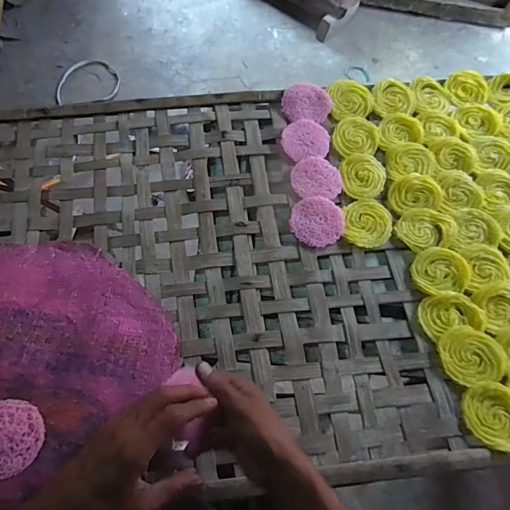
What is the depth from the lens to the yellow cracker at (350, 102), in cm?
65.5
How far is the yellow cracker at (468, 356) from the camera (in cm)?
50.0
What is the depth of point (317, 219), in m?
0.573
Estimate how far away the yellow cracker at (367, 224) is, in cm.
57.7
